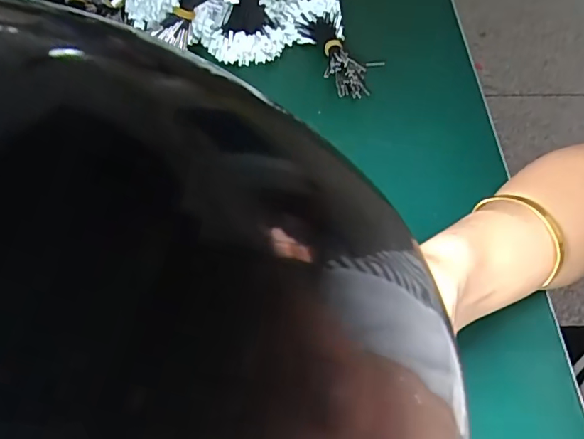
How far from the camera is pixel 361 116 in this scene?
41.9 centimetres

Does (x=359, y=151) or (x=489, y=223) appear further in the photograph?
(x=359, y=151)

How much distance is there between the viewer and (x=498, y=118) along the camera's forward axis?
1.400 meters

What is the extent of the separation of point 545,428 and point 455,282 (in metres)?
0.132

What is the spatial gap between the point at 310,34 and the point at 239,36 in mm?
64

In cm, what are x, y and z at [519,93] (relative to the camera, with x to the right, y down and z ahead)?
(66.3, -36.7, 144.3)

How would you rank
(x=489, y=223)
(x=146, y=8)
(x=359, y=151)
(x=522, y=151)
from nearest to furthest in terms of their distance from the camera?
(x=489, y=223) → (x=146, y=8) → (x=359, y=151) → (x=522, y=151)

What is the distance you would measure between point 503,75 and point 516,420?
4.675 ft

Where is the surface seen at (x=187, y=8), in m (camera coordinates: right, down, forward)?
(-0.081, -0.165, 0.393)

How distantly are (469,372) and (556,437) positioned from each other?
57 mm

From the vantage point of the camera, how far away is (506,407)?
0.284 m

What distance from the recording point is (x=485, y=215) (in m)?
0.263

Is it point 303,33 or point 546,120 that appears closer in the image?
point 303,33

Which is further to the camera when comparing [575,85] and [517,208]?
[575,85]

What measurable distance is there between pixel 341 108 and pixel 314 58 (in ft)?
0.171

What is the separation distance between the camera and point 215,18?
0.431 meters

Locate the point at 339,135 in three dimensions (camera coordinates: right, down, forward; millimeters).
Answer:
(40, -70, 421)

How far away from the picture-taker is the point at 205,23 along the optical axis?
415mm

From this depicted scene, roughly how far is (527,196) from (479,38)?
1.448 m

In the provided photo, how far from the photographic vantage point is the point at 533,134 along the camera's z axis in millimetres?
1365

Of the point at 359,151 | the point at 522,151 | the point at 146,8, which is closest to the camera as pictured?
the point at 146,8

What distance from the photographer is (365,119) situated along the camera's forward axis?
0.422 m

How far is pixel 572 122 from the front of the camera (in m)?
1.402
